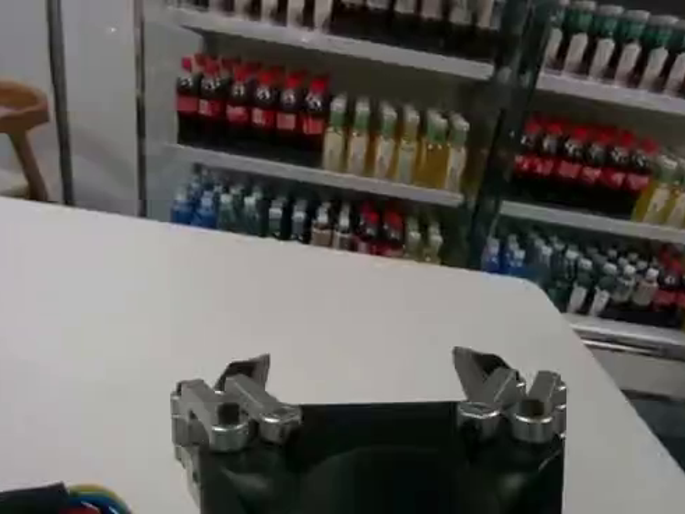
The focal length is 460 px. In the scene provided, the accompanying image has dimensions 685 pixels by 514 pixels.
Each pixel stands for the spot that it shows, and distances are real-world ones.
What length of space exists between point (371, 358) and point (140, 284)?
0.268m

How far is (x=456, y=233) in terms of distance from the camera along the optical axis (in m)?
1.432

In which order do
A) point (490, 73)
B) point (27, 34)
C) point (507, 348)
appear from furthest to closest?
1. point (27, 34)
2. point (490, 73)
3. point (507, 348)

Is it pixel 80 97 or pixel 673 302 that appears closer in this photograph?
pixel 673 302

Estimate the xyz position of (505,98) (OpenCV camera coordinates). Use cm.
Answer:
(41.5, -40.1, 116.4)

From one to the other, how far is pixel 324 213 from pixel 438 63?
21.60 inches

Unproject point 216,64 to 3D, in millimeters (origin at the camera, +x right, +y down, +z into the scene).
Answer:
(-371, -566, 1381)

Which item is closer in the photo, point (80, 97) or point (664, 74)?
point (664, 74)

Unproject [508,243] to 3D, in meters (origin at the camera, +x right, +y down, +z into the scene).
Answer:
(0.540, -0.043, 1.487)

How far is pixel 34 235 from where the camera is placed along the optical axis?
58.1 cm

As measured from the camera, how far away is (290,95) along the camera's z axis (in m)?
1.314

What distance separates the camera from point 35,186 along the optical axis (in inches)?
61.08

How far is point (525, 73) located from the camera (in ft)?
3.780

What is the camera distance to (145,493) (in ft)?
0.946

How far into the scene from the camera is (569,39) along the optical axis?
4.049 ft

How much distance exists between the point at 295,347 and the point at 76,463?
0.204 meters

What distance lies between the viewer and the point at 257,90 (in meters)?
1.317

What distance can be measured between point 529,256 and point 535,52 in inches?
24.08

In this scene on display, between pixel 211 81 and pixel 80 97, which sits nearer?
pixel 211 81

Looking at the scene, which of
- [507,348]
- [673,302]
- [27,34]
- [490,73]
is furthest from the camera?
[27,34]

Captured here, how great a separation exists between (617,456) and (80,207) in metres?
2.251

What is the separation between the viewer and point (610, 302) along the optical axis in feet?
4.826

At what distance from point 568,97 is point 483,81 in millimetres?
379
